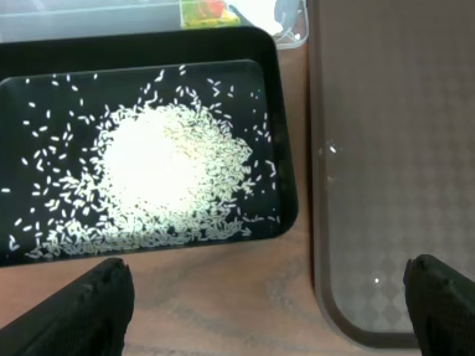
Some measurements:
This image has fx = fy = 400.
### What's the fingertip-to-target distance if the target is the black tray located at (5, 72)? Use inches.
14.4 inches.

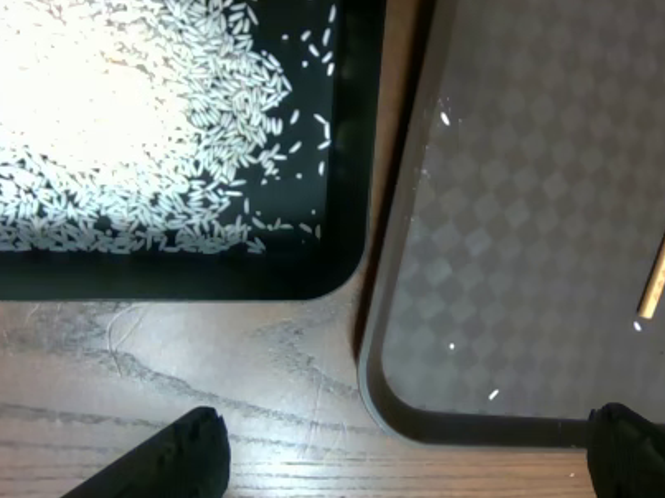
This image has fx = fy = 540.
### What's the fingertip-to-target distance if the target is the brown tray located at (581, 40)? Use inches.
9.0 inches.

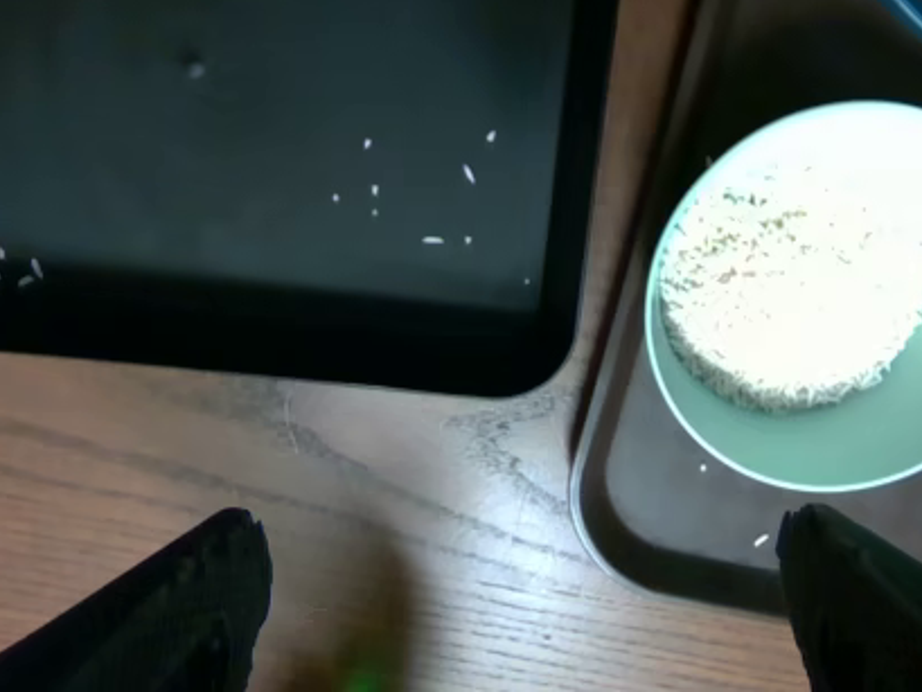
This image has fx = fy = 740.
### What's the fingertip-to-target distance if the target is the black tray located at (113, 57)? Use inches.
8.9 inches.

